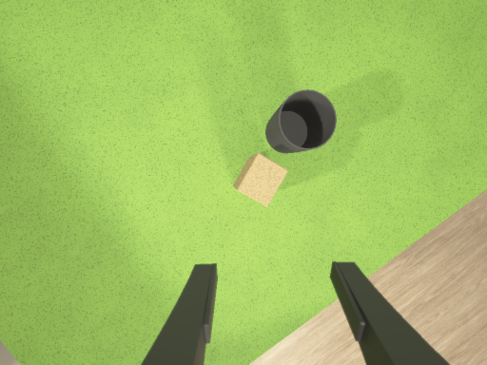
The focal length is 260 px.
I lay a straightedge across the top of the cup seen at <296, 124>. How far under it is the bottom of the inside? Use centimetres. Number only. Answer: 6.1
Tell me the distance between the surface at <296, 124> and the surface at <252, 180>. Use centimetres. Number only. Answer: 9.6
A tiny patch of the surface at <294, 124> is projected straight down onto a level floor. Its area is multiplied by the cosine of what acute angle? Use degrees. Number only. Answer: 0
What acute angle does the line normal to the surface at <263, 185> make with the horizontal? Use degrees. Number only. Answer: 90
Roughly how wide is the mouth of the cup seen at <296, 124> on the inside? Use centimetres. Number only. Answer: 4.5
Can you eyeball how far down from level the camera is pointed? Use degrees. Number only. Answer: 84
